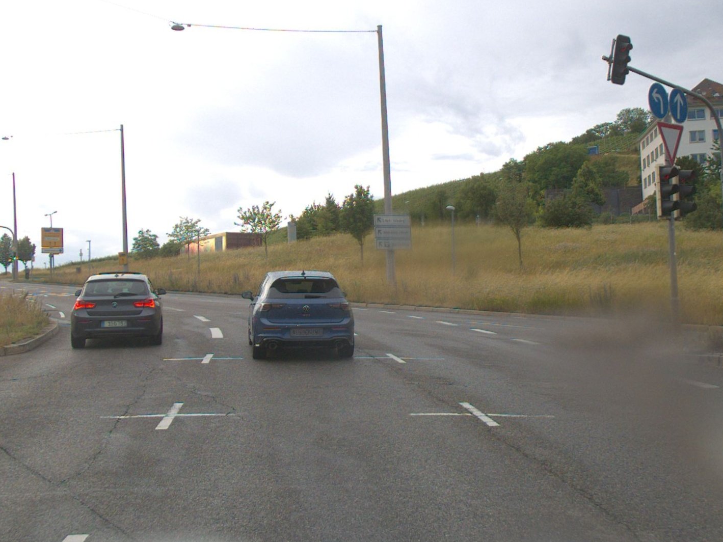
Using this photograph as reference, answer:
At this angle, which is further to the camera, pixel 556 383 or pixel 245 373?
pixel 245 373

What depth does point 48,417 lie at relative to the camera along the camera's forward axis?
350 inches

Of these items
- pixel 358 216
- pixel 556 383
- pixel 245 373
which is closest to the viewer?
pixel 556 383

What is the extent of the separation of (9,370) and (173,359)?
2.65 metres

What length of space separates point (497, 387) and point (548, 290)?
1930cm

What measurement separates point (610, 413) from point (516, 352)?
21.3 ft

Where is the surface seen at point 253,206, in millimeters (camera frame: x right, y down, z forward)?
(-8391, -4796, 64194)

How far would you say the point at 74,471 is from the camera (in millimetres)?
6570

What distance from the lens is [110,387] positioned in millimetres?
11040

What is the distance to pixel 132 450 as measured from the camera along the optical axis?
285 inches

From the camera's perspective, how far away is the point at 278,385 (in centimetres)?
1108

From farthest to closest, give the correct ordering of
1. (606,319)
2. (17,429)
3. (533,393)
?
1. (606,319)
2. (533,393)
3. (17,429)

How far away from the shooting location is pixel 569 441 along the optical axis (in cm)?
730

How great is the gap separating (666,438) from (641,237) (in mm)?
50309

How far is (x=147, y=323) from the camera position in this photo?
1577cm

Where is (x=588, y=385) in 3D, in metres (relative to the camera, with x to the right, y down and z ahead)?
(2.94, 1.42, 10.65)

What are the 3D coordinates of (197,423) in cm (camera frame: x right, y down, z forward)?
(-169, 149, 846)

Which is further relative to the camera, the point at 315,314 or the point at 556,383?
the point at 315,314

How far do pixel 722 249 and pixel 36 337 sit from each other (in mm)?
37134

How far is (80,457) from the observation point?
712cm

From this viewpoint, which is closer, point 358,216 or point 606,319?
point 606,319

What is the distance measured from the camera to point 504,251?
2193 inches

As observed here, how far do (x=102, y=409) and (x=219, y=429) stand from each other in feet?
6.79
